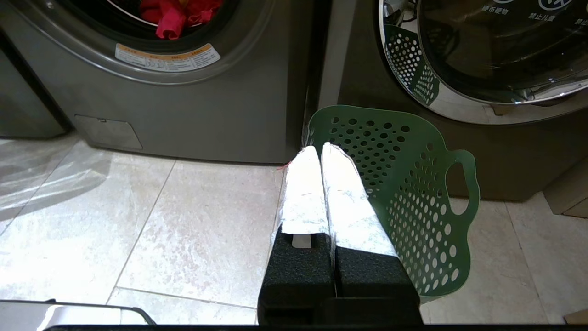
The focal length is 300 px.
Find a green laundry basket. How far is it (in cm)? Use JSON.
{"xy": [392, 143], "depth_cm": 69.9}
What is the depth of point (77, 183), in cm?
86.3
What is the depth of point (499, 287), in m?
0.74
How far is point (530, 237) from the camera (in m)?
0.83
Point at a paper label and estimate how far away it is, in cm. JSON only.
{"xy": [189, 61], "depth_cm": 64.5}
